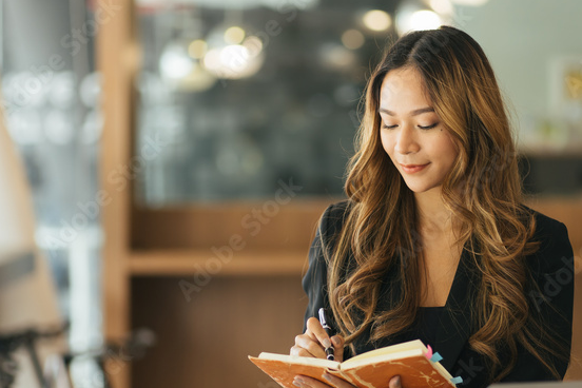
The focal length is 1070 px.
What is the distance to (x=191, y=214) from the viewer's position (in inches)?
167

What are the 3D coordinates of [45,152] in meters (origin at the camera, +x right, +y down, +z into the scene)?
(-1.55, -0.26, 6.85)

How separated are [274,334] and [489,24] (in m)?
3.68

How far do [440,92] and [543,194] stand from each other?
571 cm

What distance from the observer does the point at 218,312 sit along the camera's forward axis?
419cm

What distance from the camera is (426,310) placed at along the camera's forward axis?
1.76 metres

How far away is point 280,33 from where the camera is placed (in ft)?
25.1

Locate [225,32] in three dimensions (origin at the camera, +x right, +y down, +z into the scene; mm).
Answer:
(-447, -1102, 7346)

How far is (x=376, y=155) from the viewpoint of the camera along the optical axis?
1.87m

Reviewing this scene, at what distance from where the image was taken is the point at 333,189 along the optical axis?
8.00 m

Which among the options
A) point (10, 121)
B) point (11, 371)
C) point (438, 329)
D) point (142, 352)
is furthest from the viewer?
point (10, 121)

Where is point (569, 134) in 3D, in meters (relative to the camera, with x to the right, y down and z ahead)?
(1.90, -0.41, 7.22)

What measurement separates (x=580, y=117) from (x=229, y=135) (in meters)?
2.46

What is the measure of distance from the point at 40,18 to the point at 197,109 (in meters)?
1.26

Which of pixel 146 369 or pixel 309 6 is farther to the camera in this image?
pixel 309 6

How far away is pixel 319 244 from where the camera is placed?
189cm

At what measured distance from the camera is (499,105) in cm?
180

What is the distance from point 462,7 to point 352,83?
1107 millimetres

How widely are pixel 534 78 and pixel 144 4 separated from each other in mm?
2640

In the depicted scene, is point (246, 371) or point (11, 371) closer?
point (11, 371)

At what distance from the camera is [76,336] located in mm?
6848

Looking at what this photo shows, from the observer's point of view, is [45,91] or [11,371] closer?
[11,371]

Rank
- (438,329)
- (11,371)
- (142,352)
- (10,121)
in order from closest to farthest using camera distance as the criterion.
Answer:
(438,329), (11,371), (142,352), (10,121)
